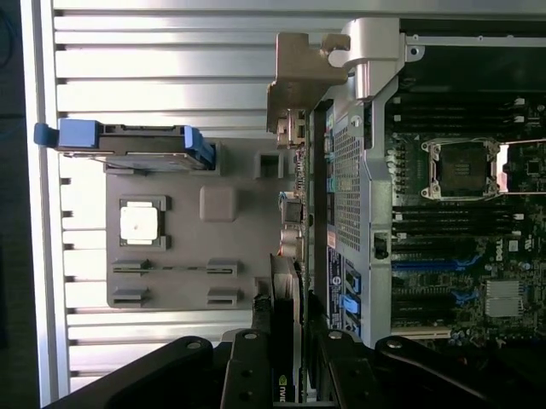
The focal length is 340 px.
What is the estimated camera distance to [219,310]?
1.353 feet

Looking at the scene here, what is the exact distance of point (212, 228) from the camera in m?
0.405

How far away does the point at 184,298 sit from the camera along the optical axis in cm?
40.6

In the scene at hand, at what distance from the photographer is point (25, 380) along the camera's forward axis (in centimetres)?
142.8

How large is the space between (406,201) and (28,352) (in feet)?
5.580

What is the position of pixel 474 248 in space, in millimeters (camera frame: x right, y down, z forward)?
(247, 49, 407)

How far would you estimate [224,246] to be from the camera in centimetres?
40.7

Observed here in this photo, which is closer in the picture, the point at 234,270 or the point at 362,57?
the point at 362,57

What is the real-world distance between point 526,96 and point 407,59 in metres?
0.260

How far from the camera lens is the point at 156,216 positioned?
1.267 ft

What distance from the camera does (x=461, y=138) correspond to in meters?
0.399

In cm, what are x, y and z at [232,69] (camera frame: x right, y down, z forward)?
(-4.8, -16.8, 40.4)

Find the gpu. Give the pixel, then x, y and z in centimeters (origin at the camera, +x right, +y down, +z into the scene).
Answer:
[289, 282], at (0.7, 3.2, 14.3)

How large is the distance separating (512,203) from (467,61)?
21.0 centimetres

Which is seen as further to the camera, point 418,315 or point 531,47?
point 418,315

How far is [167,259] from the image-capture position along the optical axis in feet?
1.325

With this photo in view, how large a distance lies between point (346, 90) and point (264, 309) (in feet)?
0.881
